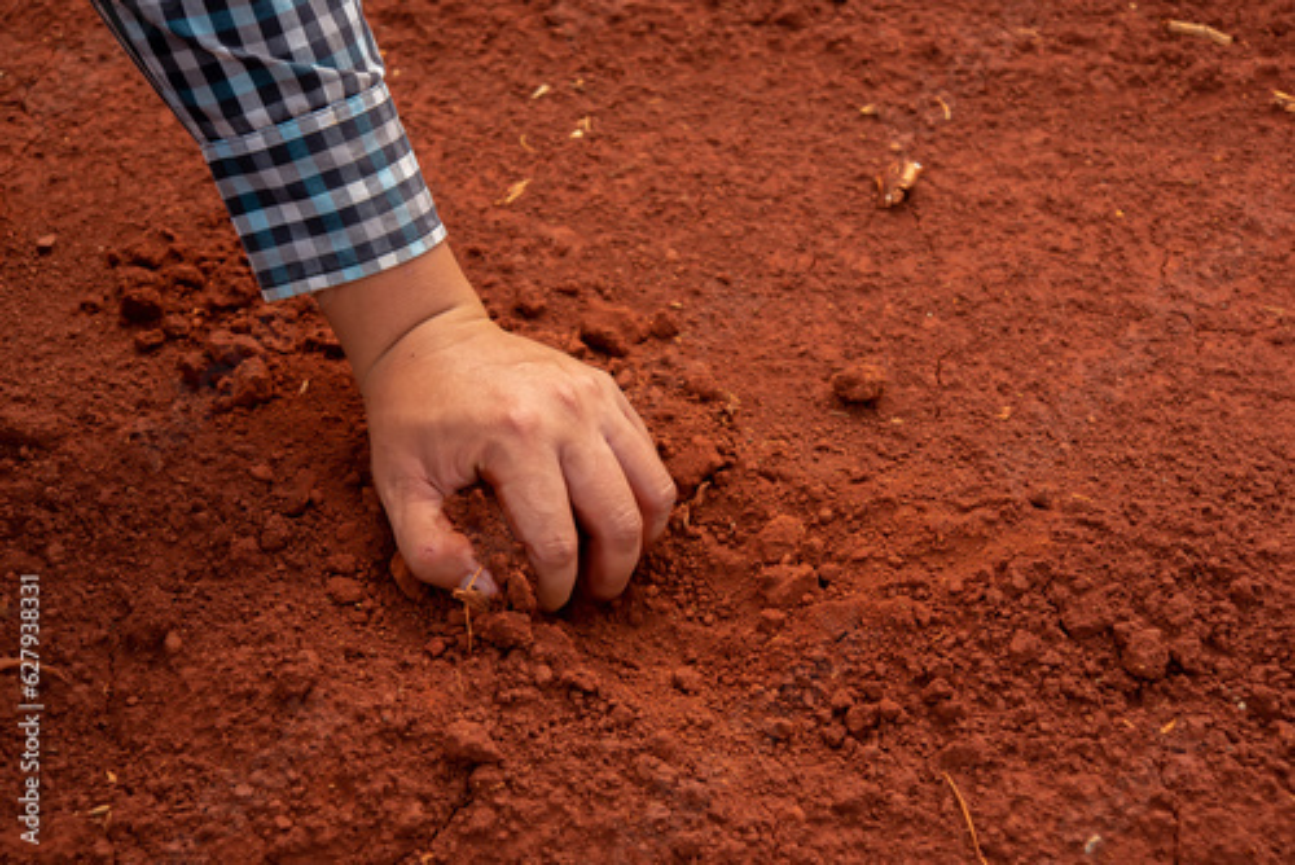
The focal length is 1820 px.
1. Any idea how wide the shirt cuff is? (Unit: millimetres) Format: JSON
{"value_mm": 90}
